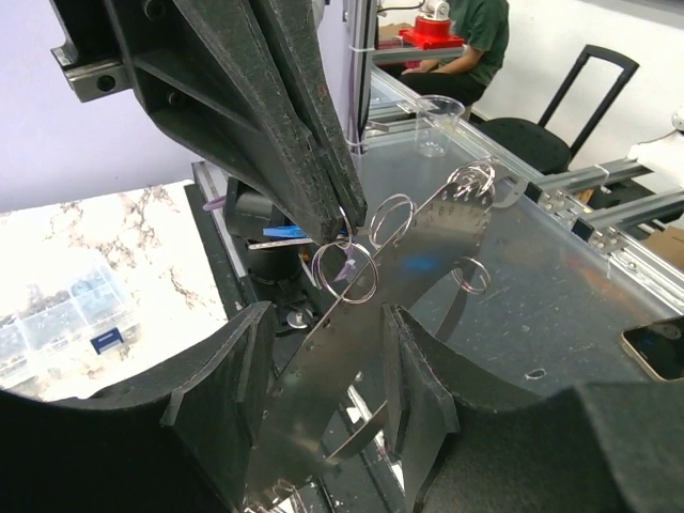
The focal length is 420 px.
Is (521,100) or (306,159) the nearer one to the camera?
(306,159)

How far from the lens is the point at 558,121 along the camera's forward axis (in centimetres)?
208.6

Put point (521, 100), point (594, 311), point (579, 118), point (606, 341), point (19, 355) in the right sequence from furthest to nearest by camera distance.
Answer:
point (521, 100), point (579, 118), point (594, 311), point (606, 341), point (19, 355)

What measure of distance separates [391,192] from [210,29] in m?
0.629

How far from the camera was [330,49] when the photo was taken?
695 mm

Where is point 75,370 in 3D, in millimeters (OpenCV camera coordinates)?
(-281, 113, 431)

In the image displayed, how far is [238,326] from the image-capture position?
118mm

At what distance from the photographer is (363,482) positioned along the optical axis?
36.9cm

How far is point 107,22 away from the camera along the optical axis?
132 millimetres

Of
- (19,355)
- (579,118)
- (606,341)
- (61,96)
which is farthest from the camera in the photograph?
(579,118)

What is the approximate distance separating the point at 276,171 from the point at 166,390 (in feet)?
0.226

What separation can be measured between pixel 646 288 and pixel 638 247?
0.237 ft

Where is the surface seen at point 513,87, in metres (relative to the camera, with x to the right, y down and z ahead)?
(1.000, -1.040, 2.477)

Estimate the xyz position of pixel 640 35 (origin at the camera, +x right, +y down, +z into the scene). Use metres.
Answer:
(1.296, -0.992, 1.820)

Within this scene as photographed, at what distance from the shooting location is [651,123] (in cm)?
186.6

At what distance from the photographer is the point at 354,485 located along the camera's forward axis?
1.206ft

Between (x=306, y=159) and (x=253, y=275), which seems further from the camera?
(x=253, y=275)

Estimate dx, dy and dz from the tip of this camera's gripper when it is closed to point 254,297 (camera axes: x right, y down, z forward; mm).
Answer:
(-106, 26, 371)

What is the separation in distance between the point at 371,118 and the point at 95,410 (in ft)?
3.112

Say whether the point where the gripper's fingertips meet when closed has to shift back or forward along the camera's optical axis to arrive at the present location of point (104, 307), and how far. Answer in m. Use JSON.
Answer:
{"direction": "forward", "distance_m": 0.288}

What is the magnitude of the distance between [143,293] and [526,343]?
18.40 inches

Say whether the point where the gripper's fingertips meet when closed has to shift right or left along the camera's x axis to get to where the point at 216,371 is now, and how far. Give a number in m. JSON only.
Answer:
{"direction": "left", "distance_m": 0.020}

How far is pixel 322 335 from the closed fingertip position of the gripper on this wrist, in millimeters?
9

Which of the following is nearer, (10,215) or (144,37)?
(144,37)

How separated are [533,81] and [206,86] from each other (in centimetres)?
266.3

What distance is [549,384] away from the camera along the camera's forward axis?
456 millimetres

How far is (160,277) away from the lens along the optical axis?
0.536 meters
